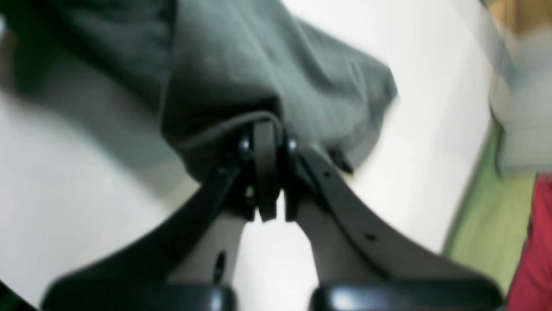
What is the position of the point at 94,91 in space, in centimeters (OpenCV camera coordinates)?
(-13.4, -4.7, 17.3)

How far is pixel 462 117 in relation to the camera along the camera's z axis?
0.402m

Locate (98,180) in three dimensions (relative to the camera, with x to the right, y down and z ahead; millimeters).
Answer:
(-128, 18, 169)

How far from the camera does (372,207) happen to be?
0.286 m

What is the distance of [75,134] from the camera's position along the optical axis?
0.165 metres

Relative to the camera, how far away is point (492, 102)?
453 mm

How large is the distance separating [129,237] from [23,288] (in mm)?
64

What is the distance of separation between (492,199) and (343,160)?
342mm

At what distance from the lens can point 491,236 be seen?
0.390 meters

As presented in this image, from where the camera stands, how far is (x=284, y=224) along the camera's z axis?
23.3 cm

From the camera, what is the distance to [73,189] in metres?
0.162

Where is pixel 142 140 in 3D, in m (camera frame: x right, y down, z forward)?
(-0.104, -0.012, 0.183)

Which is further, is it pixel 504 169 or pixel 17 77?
pixel 504 169

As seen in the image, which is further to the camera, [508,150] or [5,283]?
[508,150]

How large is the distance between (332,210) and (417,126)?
1.115 ft

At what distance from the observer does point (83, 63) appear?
0.171 m

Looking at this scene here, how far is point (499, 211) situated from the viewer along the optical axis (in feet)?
1.340

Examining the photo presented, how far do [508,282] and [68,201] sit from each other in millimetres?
629

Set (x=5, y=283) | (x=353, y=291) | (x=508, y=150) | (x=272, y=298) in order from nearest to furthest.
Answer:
(x=353, y=291), (x=5, y=283), (x=272, y=298), (x=508, y=150)

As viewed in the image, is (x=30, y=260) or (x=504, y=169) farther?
(x=504, y=169)

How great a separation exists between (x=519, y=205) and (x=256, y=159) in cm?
59.5

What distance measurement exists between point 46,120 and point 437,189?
0.446m

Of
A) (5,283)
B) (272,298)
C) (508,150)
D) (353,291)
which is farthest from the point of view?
(508,150)
